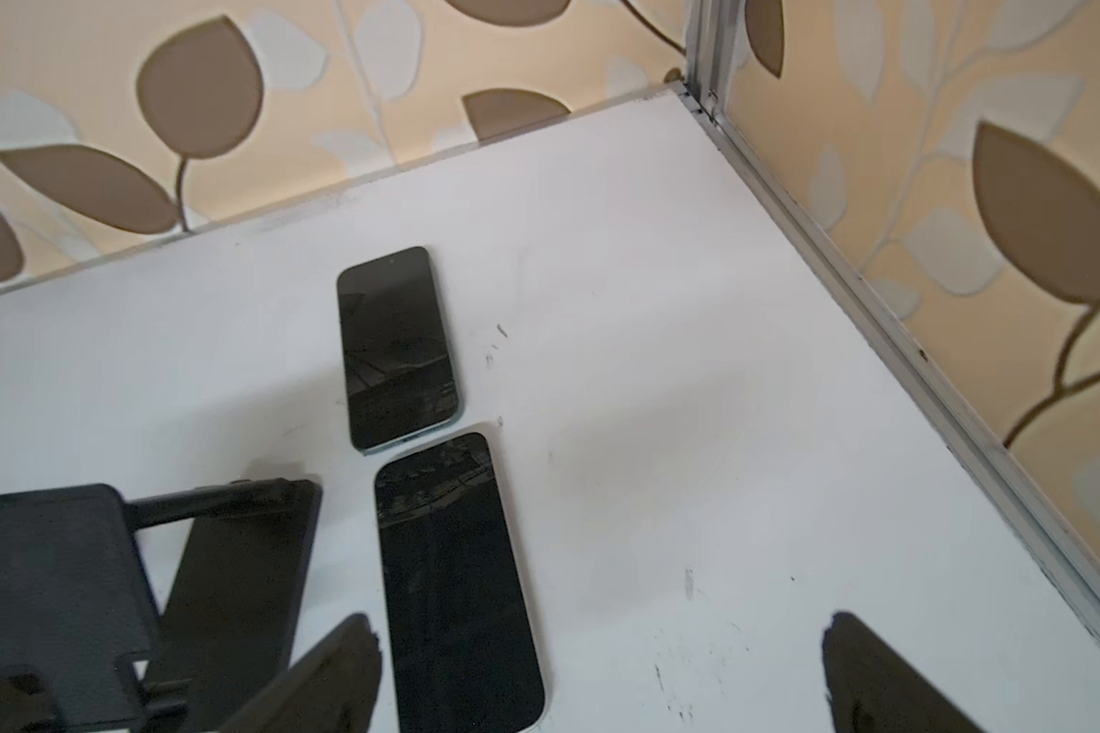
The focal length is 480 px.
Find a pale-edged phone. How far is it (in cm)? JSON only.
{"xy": [456, 601], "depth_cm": 25.8}
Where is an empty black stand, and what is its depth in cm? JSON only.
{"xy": [53, 601], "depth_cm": 18.0}
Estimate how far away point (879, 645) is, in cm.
8.2
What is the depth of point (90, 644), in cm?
18.5
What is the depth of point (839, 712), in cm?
8.9
